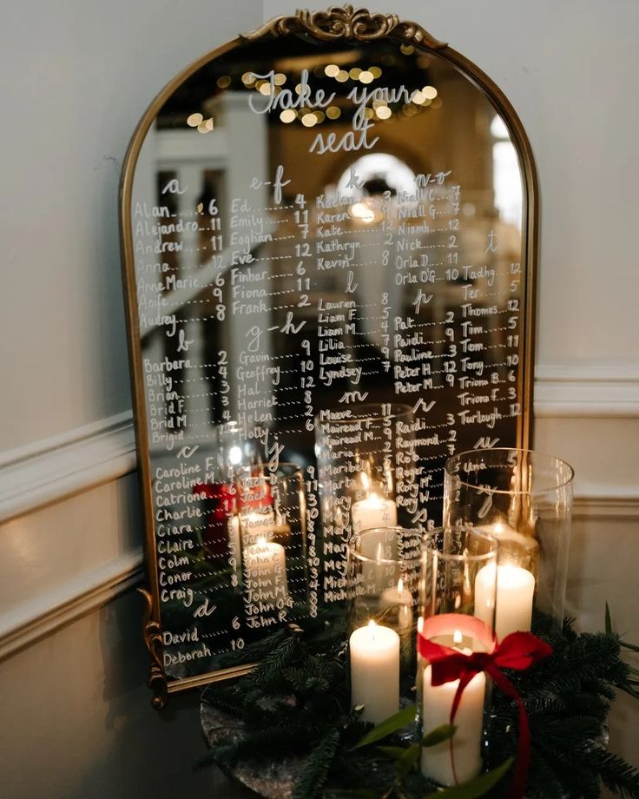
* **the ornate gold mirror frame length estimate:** 0.92 m
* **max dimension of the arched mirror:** 0.88 m
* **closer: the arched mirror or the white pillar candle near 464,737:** the white pillar candle
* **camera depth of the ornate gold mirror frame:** 1.61 m
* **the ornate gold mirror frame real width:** 0.57 m
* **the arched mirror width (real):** 0.54 m
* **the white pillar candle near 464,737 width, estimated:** 0.06 m
